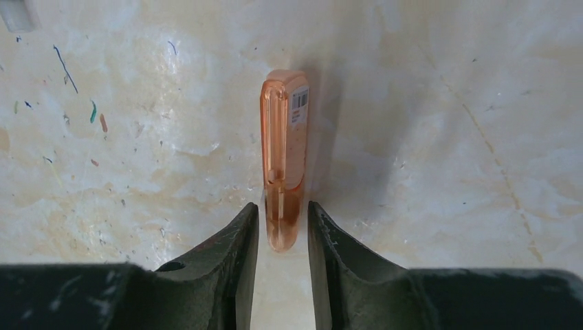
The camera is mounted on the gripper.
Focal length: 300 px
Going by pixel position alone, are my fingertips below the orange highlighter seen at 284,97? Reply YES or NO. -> YES
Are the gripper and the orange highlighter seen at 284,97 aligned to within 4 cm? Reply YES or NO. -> NO
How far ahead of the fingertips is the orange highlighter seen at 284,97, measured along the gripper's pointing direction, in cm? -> roughly 1.3 cm
